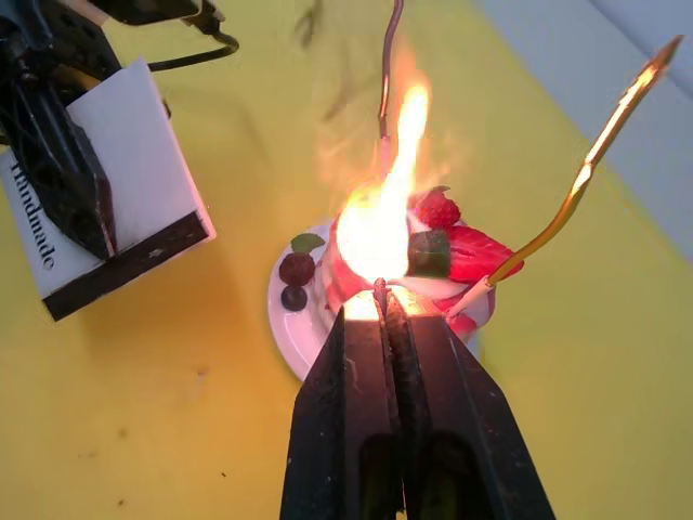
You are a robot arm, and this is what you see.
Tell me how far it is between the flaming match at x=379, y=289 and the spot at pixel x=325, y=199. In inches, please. 7.5 inches.
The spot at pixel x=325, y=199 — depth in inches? 10.9 inches.
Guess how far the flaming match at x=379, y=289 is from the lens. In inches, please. 3.7 inches.
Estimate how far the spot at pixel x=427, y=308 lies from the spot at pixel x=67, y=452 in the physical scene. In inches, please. 6.7 inches.
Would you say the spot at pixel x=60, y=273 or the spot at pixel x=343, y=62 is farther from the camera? The spot at pixel x=343, y=62.
